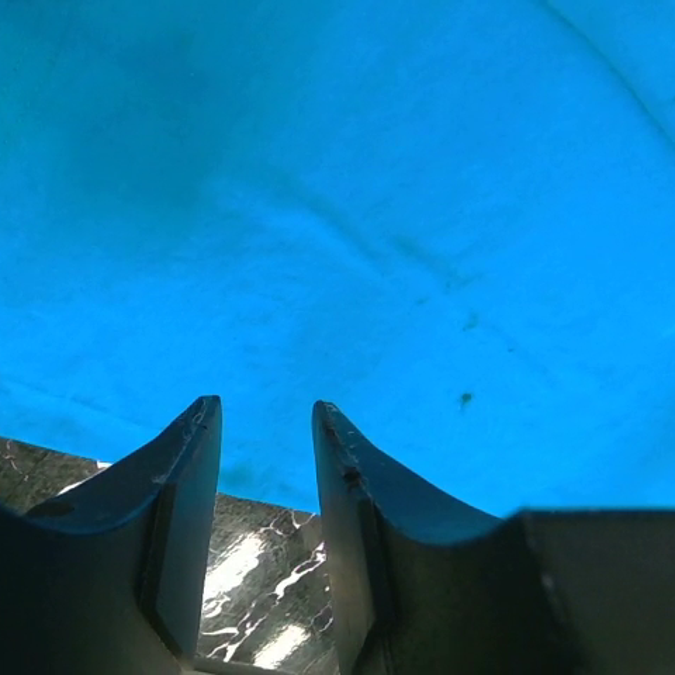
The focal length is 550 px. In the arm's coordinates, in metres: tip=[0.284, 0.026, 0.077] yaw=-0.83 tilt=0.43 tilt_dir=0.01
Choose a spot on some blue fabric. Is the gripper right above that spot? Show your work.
Blue fabric: pixel (429, 217)
Where the gripper would land: (215, 303)
Error right in the image ≈ 0.084 m
Error up in the image ≈ 0.026 m
Image right, in the arm's axes = (cos(yaw), sin(yaw)) = (cos(-0.83), sin(-0.83)) = (0.675, -0.738)
Image up, in the arm's axes = (-sin(yaw), cos(yaw)) = (0.738, 0.675)
Move = error right × image right + error up × image up = 0.084 × (0.675, -0.738) + 0.026 × (0.738, 0.675) = (0.076, -0.044) m
Target = tip + move = (0.284, 0.026) + (0.076, -0.044) = (0.360, -0.018) m
Distance to move = √(0.076² + (-0.044)²) = 0.088 m
Lined up (within 0.02 m)? 0.088 ≥ 0.02, so no
